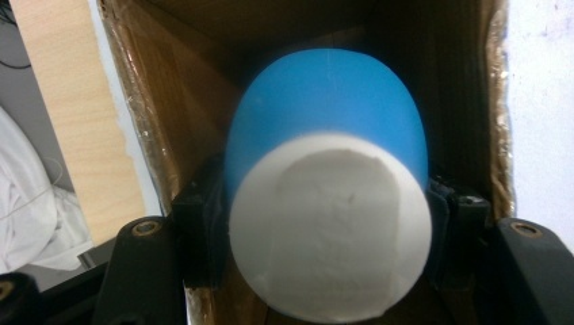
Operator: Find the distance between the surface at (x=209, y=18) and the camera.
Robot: 12.1 centimetres
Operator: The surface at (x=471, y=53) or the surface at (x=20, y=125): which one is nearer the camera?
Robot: The surface at (x=471, y=53)
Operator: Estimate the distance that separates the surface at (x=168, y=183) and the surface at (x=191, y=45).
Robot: 7.2 centimetres
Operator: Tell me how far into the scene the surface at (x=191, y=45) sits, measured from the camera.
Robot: 12.2 centimetres
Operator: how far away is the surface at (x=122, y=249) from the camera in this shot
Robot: 6.6 centimetres
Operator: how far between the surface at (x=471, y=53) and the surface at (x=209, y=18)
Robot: 9.7 centimetres
